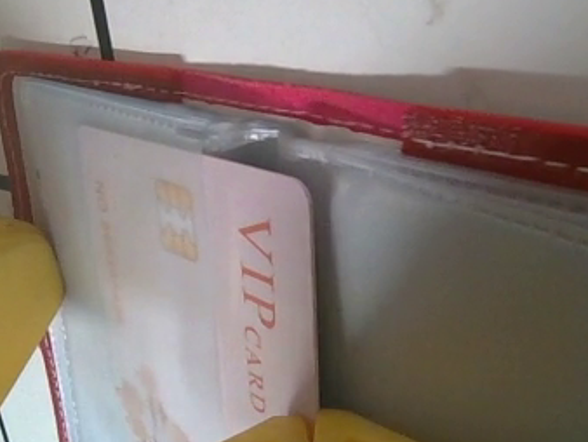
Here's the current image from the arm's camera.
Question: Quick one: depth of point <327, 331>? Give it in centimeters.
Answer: 9 cm

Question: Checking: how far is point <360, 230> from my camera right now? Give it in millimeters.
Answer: 81 mm

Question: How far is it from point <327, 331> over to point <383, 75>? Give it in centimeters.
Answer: 3 cm

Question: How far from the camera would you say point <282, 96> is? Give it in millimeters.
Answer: 89 mm

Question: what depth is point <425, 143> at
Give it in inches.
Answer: 3 in

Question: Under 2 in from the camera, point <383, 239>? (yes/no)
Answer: No

